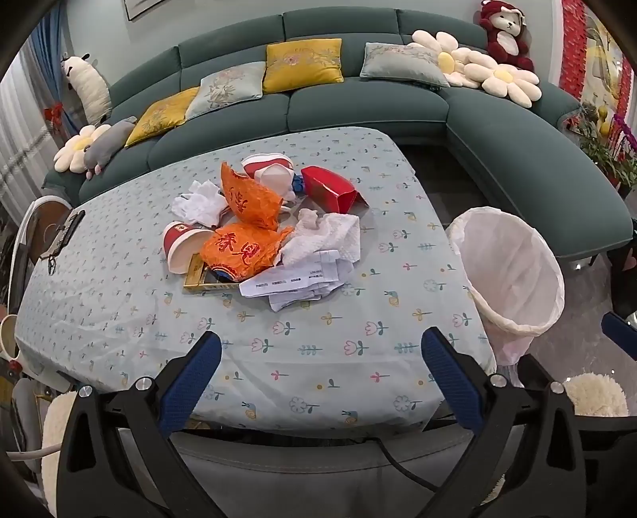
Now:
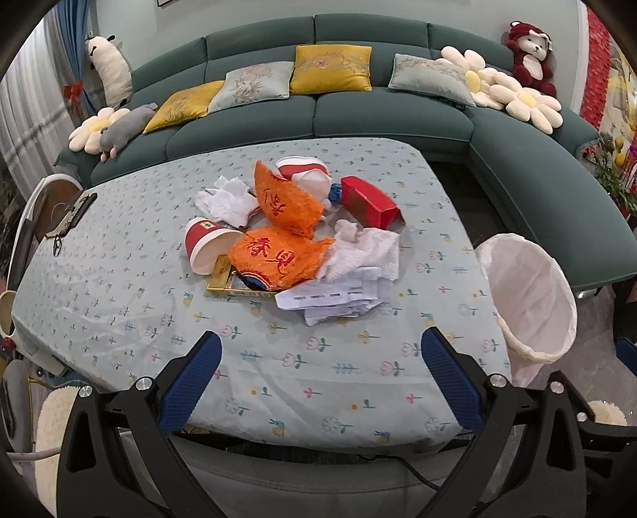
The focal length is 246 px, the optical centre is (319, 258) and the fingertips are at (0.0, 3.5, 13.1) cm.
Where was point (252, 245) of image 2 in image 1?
[220, 241]
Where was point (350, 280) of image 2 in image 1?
[309, 264]
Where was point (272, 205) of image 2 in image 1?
[237, 202]
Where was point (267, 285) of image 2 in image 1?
[233, 276]
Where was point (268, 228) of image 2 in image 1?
[235, 224]
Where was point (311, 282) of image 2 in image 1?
[272, 269]
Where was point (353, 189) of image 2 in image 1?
[312, 178]
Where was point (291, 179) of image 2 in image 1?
[253, 175]
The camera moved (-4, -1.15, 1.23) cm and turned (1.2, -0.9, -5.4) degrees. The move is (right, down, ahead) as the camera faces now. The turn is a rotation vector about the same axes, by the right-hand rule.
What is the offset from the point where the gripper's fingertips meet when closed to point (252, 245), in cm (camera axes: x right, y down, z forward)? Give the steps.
Same point in image 1: (220, 241)
Lens distortion: too large to triangulate
Depth by eye ≈ 28.8 cm
Right of the camera ≈ -8.0 cm
Down from the camera ≈ -1.6 cm
From the fingertips = (right, down, depth) - fingertips = (-8.0, -1.6, 28.8) - (0.0, 3.5, 13.1) = (-8.0, -5.1, 15.7) cm
Would the fingertips close on that exact spot? no
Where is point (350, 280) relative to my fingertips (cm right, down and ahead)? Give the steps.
Same point in image 1: (309, 264)
Lens distortion: small
Without the rotation = (309, 264) rotated by (-1.2, 0.9, 5.4) degrees = (312, 268)
Parallax in x = 312 - 350 = -38 px
Pixels from centre = 312 - 319 = -7 px
Depth = (focal length * move right - pixels from centre * move ahead) / parallax = (246 * (-4) - (-7) * 1.23) / (-38) = (-984 - (-8.61)) / (-38) = -975.39 / (-38) = 25.7 cm
Right of the camera = (x - centre x) * depth / focal length = (350 - 319) * 25.7 / 246 = 3.2 cm
Down from the camera = (y - centre y) * depth / focal length = (280 - 258) * 25.7 / 246 = 2.3 cm
From the fingertips = (right, down, depth) - fingertips = (3.2, 2.3, 25.7) - (0.0, 3.5, 13.1) = (3.2, -1.2, 12.6) cm
Would the fingertips close on that exact spot? no
